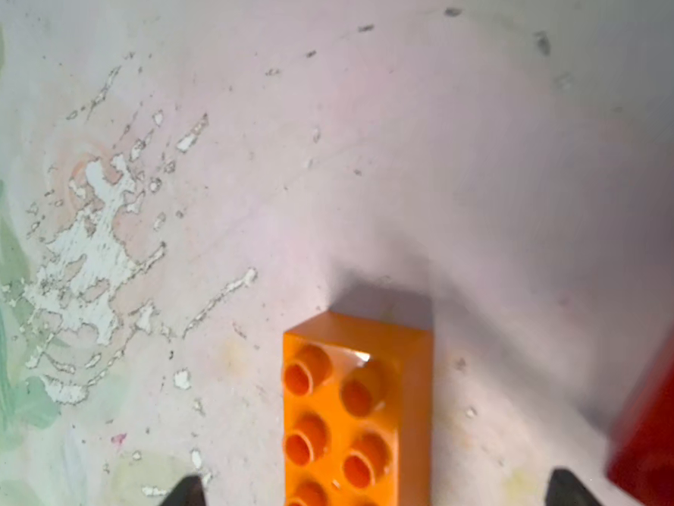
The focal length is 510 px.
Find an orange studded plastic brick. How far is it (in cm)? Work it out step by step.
Location: (358, 364)
Edge pixels: (284, 441), (430, 443)
Apparent size = sqrt((430 - 284)**2 + (443 - 441)**2) = 146 px
True size ~ 3.5 cm
Depth = focal length * true size / apparent size = 510 * 3.5 / 146 = 12.2 cm
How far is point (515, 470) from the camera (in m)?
0.118
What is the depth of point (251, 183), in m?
0.149
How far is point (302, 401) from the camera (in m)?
0.122
